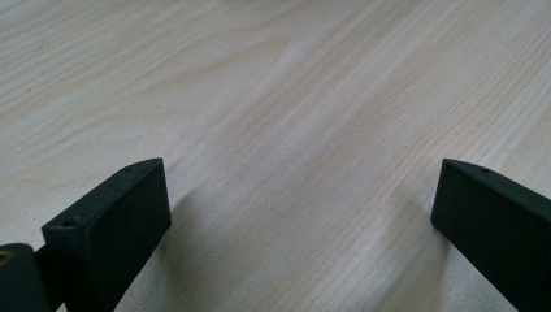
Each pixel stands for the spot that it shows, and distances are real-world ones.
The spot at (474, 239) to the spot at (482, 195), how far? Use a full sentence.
The actual distance between the spot at (474, 239) and the spot at (482, 195) is close to 1.6 centimetres.
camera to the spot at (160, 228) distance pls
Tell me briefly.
The spot at (160, 228) sits 9.3 centimetres from the camera.
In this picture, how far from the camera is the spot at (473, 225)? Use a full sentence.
The spot at (473, 225) appears at a camera distance of 8.8 centimetres.
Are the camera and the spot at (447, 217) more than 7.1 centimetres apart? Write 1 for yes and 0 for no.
1
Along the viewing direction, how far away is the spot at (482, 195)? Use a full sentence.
The estimated depth of the spot at (482, 195) from the camera is 8.3 centimetres.
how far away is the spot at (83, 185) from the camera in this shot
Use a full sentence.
From the lens, the spot at (83, 185) is about 13.7 centimetres away.
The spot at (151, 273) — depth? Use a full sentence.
Along the camera's viewing axis, the spot at (151, 273) is 10.7 centimetres out.
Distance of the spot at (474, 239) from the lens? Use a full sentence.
The distance between the lens and the spot at (474, 239) is 8.9 centimetres.
